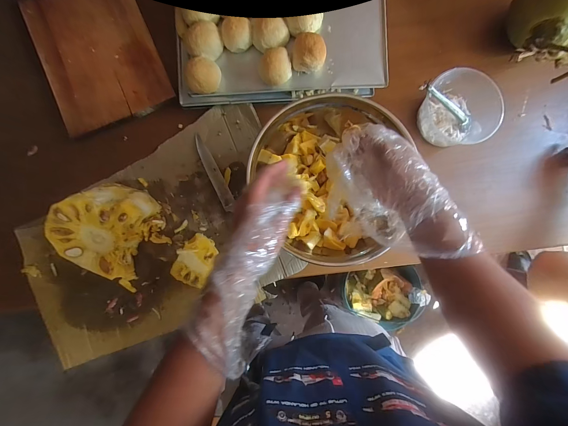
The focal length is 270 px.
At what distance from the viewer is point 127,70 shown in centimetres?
63.9

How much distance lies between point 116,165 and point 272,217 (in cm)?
51.7

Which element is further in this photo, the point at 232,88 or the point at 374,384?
the point at 232,88

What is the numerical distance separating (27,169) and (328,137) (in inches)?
40.73

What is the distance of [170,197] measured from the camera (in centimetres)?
62.9

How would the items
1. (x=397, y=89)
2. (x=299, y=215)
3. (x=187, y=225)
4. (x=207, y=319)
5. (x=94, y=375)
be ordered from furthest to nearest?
(x=94, y=375) > (x=397, y=89) > (x=187, y=225) > (x=299, y=215) > (x=207, y=319)

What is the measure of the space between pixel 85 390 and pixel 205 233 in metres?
1.568

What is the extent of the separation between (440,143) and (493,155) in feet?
0.461

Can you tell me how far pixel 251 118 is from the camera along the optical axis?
2.091 feet

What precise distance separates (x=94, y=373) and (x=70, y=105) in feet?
4.976

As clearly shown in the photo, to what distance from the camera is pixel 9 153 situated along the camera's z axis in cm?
86.4

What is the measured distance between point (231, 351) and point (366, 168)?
302 millimetres

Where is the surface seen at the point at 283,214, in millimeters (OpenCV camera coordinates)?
(-1, 2, 336)

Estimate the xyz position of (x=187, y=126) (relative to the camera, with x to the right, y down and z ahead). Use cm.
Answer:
(-23.0, -20.5, 63.9)

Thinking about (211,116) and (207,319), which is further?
(211,116)

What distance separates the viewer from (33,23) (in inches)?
25.21

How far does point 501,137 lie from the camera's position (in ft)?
2.185

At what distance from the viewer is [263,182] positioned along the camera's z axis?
357mm

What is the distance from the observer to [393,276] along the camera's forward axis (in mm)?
1127

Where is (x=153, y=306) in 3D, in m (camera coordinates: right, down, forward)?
(-0.298, 0.212, 0.611)

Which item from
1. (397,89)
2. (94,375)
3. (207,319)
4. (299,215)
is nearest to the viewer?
(207,319)

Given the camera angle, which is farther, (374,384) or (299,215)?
(299,215)

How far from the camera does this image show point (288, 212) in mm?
342
